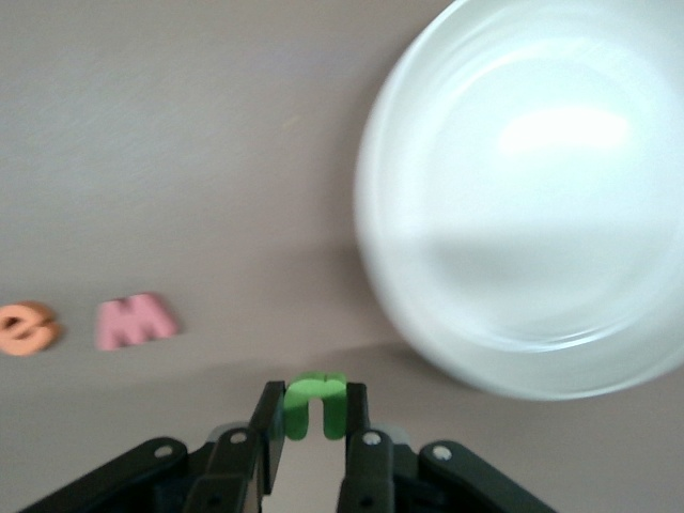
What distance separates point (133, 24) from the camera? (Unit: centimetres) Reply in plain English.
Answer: The range from the camera to point (133, 24) is 18.8 cm.
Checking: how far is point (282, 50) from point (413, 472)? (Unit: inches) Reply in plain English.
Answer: Between point (282, 50) and point (413, 472), the distance is 7.2 in.
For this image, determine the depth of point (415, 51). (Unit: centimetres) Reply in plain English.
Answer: The z-distance from the camera to point (415, 51) is 16.9 cm.
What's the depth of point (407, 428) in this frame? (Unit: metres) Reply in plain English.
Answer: Seen from the camera, point (407, 428) lies at a depth of 0.224 m.
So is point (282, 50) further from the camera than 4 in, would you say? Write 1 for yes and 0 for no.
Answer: 1
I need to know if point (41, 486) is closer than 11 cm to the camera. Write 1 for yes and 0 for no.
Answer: 0
